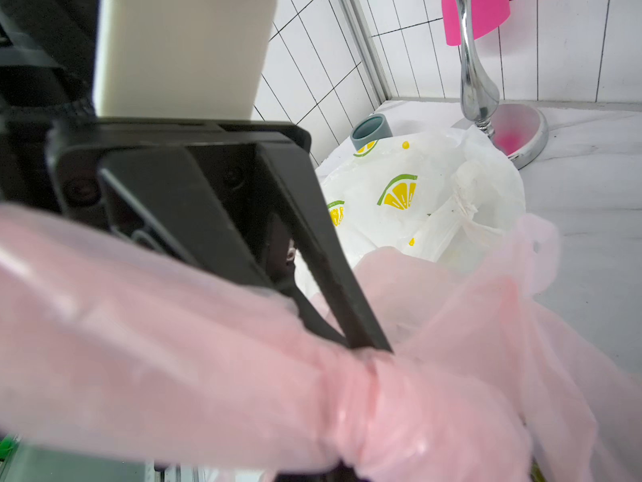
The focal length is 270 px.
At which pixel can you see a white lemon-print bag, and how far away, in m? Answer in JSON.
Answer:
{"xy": [406, 196], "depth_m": 0.435}

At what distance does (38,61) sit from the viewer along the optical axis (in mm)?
125

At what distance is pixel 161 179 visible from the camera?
69 mm

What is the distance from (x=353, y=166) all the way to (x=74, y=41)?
452 mm

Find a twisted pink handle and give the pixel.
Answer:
[364,374]

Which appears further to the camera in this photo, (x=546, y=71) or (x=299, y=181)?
(x=546, y=71)

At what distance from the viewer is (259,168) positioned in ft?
0.31

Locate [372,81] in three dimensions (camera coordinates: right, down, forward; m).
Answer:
(0.142, -0.415, 0.749)

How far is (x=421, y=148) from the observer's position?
1.399 feet

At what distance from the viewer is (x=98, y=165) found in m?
0.07

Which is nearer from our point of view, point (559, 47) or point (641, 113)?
point (641, 113)

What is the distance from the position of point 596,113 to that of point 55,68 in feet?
1.91

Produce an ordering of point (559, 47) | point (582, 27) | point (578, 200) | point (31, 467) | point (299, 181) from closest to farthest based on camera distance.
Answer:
point (299, 181) → point (578, 200) → point (582, 27) → point (559, 47) → point (31, 467)

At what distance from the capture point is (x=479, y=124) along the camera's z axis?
1.323 ft

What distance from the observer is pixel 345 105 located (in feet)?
2.44

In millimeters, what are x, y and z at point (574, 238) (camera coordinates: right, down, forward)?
(281, -3, 297)

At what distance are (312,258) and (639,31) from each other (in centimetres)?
51.0

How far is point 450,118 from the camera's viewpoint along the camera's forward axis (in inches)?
21.77

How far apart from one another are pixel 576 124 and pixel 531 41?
0.461ft
